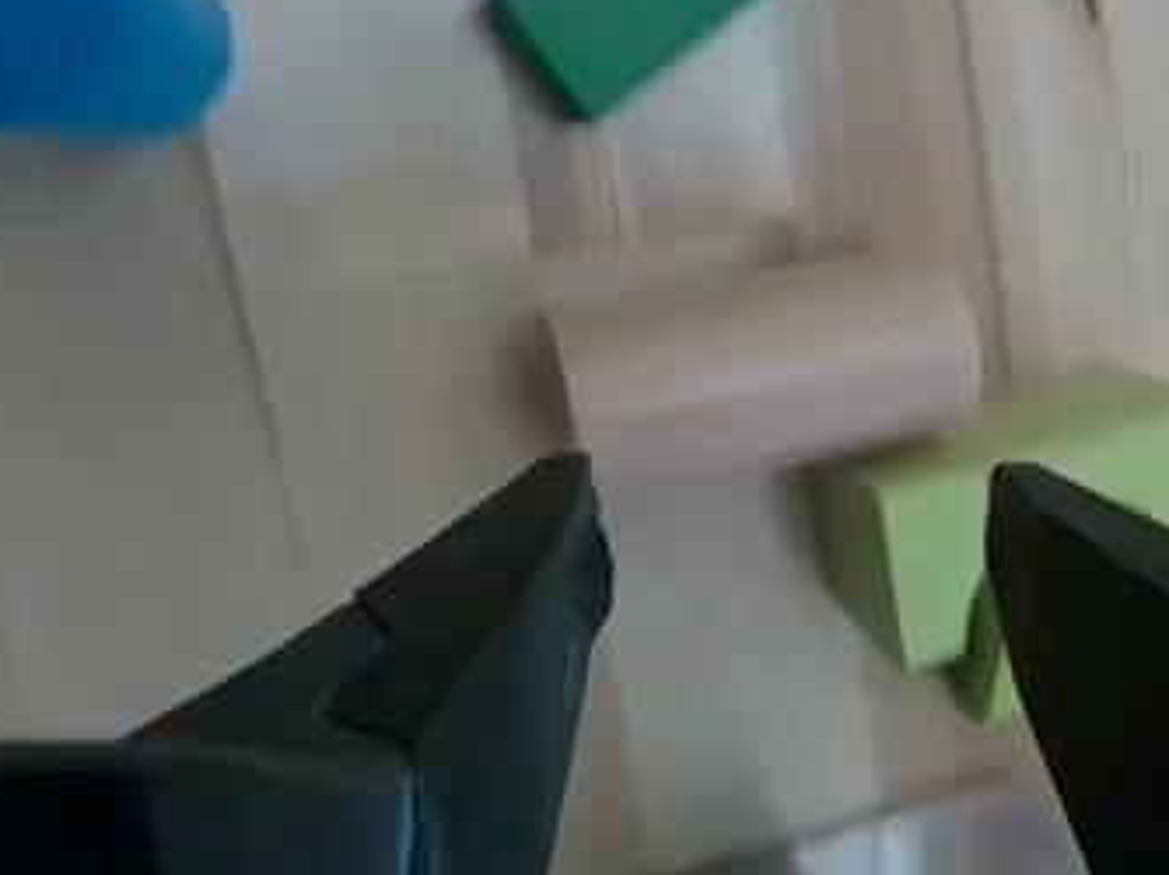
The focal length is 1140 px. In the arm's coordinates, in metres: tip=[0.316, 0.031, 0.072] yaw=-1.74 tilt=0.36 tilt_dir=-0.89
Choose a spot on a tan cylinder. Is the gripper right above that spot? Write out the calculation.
Tan cylinder: pixel (757, 362)
Going straight down, the gripper lands at: (688, 409)
Offset right in the image ~ 0.010 m
Offset up in the image ~ 0.006 m
Image right, in the arm's axes = (cos(yaw), sin(yaw)) = (cos(-1.74), sin(-1.74)) = (-0.168, -0.986)
Image up, in the arm's axes = (-sin(yaw), cos(yaw)) = (0.986, -0.168)
Move = offset right * image right + offset up * image up = 0.010 * (-0.168, -0.986) + 0.006 * (0.986, -0.168) = (0.004, -0.011) m
New position = tip + move = (0.316, 0.031) + (0.004, -0.011) = (0.320, 0.020) m
Length of the move = sqrt(0.004**2 + (-0.011)**2) = 0.012 m
Lined up (within 0.02 m)? 0.012 < 0.02, so yes
